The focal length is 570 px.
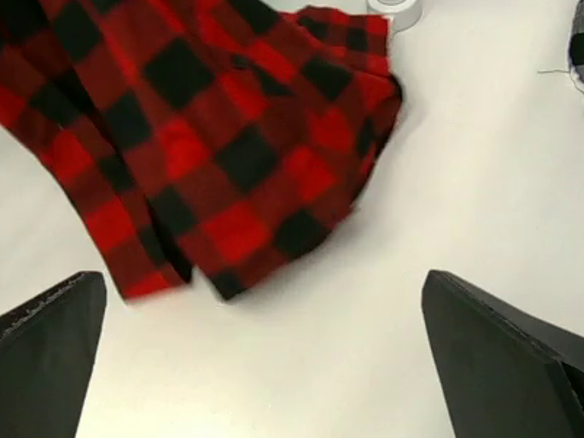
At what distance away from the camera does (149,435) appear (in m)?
0.44

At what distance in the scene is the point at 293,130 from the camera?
43.9cm

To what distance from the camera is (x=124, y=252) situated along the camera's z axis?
49.8cm

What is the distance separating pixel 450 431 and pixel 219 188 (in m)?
0.24

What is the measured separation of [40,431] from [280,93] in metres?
0.36

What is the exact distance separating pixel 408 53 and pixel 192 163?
0.29 meters

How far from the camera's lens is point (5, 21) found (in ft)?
1.38

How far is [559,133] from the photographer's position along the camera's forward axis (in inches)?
20.04

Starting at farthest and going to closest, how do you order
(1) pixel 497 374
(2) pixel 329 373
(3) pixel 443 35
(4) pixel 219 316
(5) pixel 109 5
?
1. (3) pixel 443 35
2. (4) pixel 219 316
3. (2) pixel 329 373
4. (5) pixel 109 5
5. (1) pixel 497 374

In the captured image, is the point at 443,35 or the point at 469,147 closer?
the point at 469,147

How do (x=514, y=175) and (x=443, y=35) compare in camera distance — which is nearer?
(x=514, y=175)

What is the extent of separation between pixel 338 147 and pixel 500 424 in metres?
0.37

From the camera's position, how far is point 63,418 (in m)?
0.12

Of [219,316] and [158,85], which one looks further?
[219,316]

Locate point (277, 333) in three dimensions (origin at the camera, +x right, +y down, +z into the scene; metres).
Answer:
(-0.012, 0.093, 0.464)

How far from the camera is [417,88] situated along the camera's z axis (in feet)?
1.87

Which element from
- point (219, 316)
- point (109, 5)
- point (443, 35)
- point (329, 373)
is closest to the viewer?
point (109, 5)

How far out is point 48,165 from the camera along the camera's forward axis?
487mm

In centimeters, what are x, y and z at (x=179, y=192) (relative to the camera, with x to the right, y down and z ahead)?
(-8.5, -2.0, 42.7)

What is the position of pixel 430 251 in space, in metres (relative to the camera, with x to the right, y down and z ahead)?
(0.113, 0.026, 0.475)

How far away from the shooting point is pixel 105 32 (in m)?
0.39

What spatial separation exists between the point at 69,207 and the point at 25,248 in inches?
2.33

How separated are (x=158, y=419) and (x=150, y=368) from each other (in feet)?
0.14
